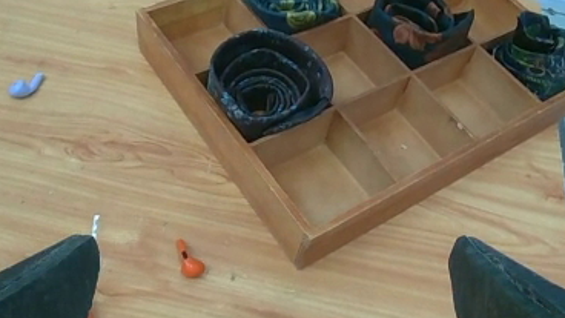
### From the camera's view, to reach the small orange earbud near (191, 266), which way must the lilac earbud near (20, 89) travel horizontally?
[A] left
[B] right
[B]

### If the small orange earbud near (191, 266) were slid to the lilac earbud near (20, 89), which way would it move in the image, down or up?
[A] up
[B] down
[A]

